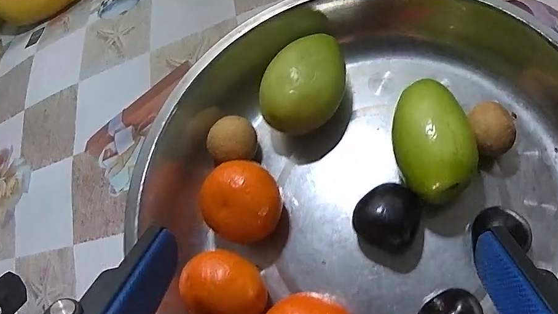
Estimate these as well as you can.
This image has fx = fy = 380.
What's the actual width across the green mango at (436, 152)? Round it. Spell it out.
three centimetres
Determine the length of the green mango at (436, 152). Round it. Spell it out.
five centimetres
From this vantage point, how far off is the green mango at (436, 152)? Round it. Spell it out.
fourteen centimetres
